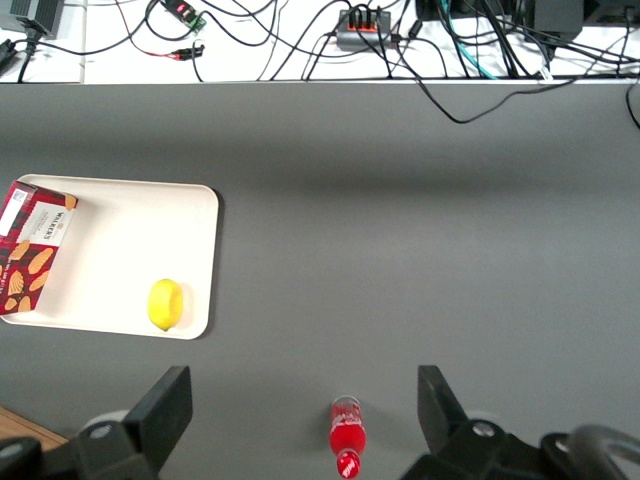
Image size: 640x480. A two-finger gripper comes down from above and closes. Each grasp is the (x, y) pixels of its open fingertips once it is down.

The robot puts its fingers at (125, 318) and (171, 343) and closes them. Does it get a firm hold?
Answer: No

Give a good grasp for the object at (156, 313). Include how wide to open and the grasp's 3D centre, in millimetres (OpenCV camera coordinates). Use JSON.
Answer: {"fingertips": [[143, 298], [189, 302]], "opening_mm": 79, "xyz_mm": [-263, 100, 639]}

